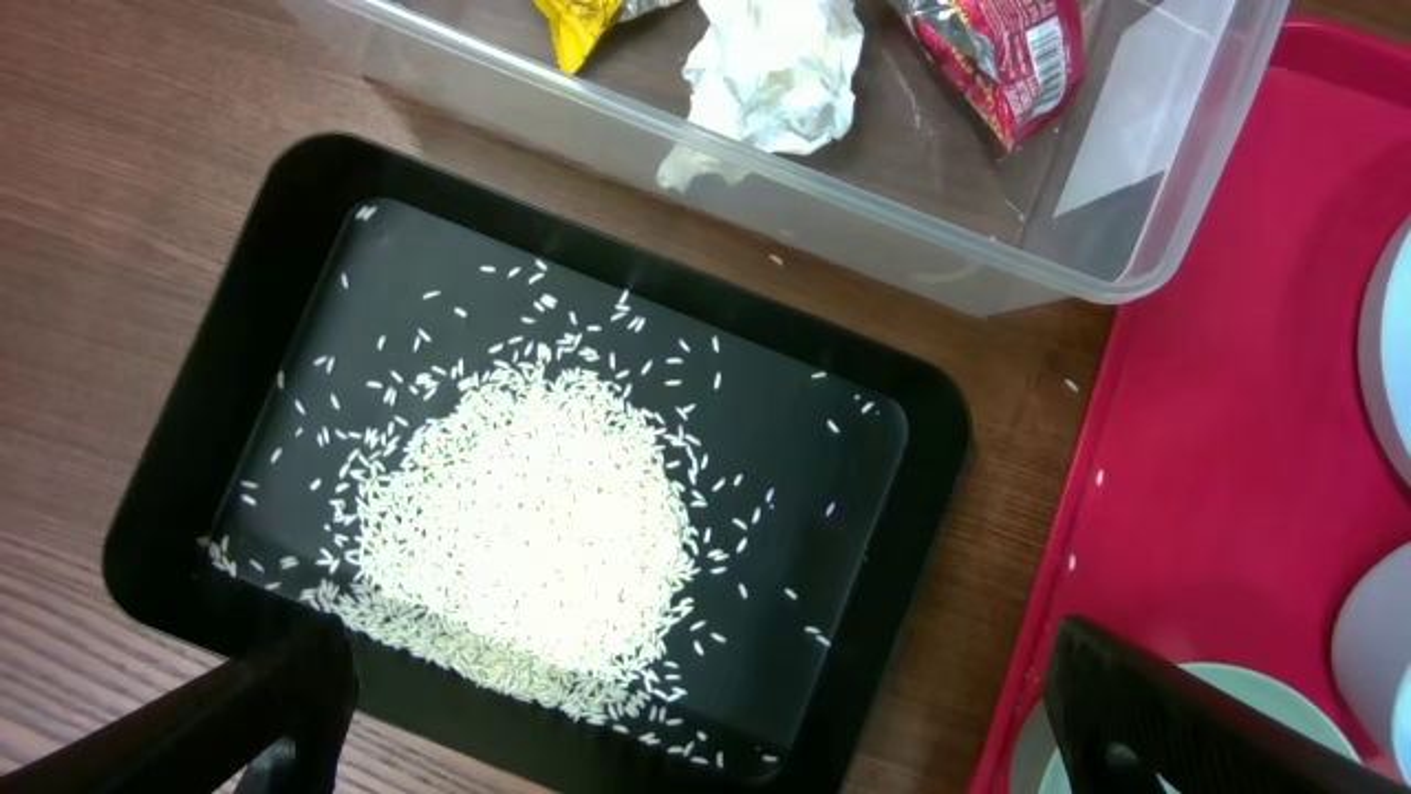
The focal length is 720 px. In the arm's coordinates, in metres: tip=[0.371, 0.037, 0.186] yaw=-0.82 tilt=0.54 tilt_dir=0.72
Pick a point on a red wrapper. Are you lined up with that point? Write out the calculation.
Red wrapper: pixel (1002, 45)
Spot straight below the gripper: (695, 524)
Gap right in the picture ≈ 0.107 m
Gap up in the picture ≈ 0.173 m
Picture right, in the arm's axes = (cos(yaw), sin(yaw)) = (cos(-0.82), sin(-0.82)) = (0.682, -0.731)
Picture up, in the arm's axes = (-sin(yaw), cos(yaw)) = (0.731, 0.682)
Move = gap right × picture right + gap up × picture up = 0.107 × (0.682, -0.731) + 0.173 × (0.731, 0.682) = (0.199, 0.040) m
Goal = tip + move = (0.371, 0.037) + (0.199, 0.040) = (0.570, 0.077) m
Length of the move = √(0.199² + 0.040²) = 0.203 m
Lined up (within 0.02 m)? 0.203 ≥ 0.02, so no
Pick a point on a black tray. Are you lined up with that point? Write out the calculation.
Black tray: pixel (364, 217)
Spot straight below the gripper: (695, 524)
Gap right in the picture ≈ -0.135 m
Gap up in the picture ≈ 0.122 m
Picture right, in the arm's axes = (cos(yaw), sin(yaw)) = (cos(-0.82), sin(-0.82)) = (0.682, -0.731)
Picture up, in the arm's axes = (-sin(yaw), cos(yaw)) = (0.731, 0.682)
Move = gap right × picture right + gap up × picture up = -0.135 × (0.682, -0.731) + 0.122 × (0.731, 0.682) = (-0.003, 0.182) m
Goal = tip + move = (0.371, 0.037) + (-0.003, 0.182) = (0.368, 0.219) m
Length of the move = √((-0.003)² + 0.182²) = 0.182 m
Lined up (within 0.02 m)? 0.182 ≥ 0.02, so no
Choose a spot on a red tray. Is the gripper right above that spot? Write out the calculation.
Red tray: pixel (1237, 497)
Spot straight below the gripper: (695, 524)
Gap right in the picture ≈ 0.223 m
Gap up in the picture ≈ 0.012 m
Picture right, in the arm's axes = (cos(yaw), sin(yaw)) = (cos(-0.82), sin(-0.82)) = (0.682, -0.731)
Picture up, in the arm's axes = (-sin(yaw), cos(yaw)) = (0.731, 0.682)
Move = gap right × picture right + gap up × picture up = 0.223 × (0.682, -0.731) + 0.012 × (0.731, 0.682) = (0.161, -0.155) m
Goal = tip + move = (0.371, 0.037) + (0.161, -0.155) = (0.532, -0.118) m
Length of the move = √(0.161² + (-0.155)²) = 0.223 m
Lined up (within 0.02 m)? 0.223 ≥ 0.02, so no
